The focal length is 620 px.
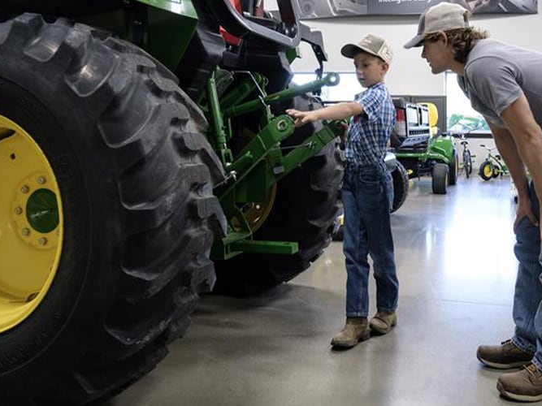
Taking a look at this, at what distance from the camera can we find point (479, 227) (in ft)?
20.7

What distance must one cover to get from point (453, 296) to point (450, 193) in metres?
6.24

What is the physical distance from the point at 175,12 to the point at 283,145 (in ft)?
4.64

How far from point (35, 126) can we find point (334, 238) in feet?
13.6

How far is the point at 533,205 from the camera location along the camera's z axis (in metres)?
2.55

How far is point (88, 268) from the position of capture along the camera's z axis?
6.07 feet

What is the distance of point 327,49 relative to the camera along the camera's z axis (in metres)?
14.6

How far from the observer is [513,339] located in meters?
2.72

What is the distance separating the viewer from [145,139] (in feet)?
6.02

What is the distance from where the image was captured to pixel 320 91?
3422 mm

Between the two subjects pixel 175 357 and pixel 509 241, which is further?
pixel 509 241

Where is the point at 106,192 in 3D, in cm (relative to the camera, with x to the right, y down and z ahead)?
(-48, -3, 182)

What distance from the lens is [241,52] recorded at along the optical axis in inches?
125

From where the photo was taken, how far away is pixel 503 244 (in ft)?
17.8

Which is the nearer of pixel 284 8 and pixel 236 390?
pixel 236 390

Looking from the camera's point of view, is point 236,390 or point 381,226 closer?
point 236,390

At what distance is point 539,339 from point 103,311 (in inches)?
64.6

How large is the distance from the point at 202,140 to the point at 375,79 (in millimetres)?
1284

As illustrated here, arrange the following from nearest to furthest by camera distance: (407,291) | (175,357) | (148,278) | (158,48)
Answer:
1. (148,278)
2. (158,48)
3. (175,357)
4. (407,291)

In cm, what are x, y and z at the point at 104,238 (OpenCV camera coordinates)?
(-48, 10, 183)

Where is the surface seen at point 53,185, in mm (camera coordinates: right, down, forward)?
(-743, -60, 2156)

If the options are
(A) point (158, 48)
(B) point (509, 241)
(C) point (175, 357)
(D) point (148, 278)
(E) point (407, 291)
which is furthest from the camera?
(B) point (509, 241)

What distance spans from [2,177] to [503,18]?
528 inches
